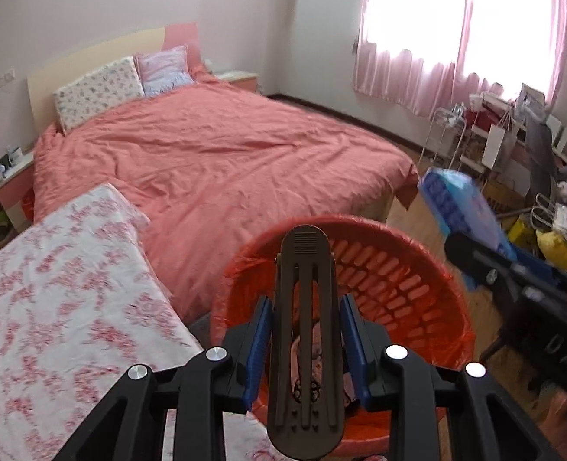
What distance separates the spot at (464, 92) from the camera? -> About 5.0ft
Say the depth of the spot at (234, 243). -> About 2.1ft
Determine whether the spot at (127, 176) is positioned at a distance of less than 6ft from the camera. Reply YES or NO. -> YES
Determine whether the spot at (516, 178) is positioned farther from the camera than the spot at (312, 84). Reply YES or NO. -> NO
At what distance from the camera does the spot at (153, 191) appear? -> About 2.6ft
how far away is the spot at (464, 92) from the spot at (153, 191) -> About 7.1ft
